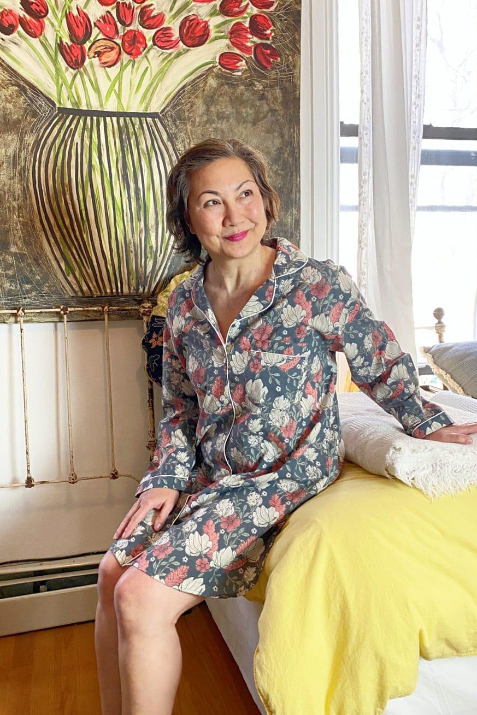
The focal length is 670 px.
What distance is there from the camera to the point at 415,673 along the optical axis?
1206 millimetres

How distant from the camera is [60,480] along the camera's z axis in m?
2.25

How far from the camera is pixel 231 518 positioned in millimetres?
1405

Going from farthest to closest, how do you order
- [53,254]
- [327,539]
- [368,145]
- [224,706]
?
[368,145] > [53,254] > [224,706] > [327,539]

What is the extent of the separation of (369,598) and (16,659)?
1.33 meters

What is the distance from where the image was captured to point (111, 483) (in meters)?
2.31

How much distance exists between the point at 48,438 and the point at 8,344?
340 millimetres

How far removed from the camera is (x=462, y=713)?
1.32m

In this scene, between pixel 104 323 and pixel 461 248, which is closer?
pixel 104 323

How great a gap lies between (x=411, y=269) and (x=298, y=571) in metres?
1.67

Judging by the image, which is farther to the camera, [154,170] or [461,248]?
[461,248]

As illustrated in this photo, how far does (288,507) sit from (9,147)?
141 cm

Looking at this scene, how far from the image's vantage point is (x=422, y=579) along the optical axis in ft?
4.03

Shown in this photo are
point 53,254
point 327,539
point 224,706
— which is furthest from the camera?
point 53,254

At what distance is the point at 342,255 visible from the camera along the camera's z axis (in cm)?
272

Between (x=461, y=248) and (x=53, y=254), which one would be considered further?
(x=461, y=248)

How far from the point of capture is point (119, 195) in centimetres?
218

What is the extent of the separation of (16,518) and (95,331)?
0.67 metres

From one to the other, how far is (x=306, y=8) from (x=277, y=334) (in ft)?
4.89

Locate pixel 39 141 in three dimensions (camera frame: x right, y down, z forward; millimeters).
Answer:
(-623, -675, 2083)

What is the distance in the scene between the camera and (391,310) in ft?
8.61

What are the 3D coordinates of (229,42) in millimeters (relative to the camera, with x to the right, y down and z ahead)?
(-30, -1063, 2233)

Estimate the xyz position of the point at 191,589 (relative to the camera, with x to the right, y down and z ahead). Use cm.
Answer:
(-9, 46, 133)
